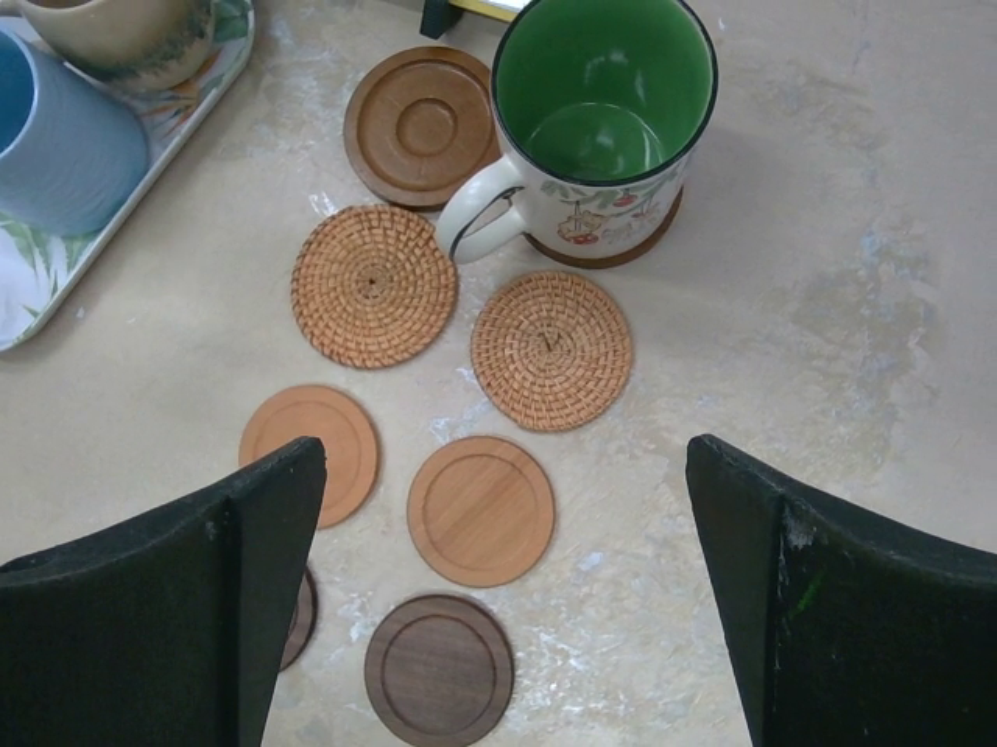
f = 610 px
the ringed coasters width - 0.090 m.
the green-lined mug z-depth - 0.353 m.
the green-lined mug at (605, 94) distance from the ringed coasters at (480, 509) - 0.256 m.
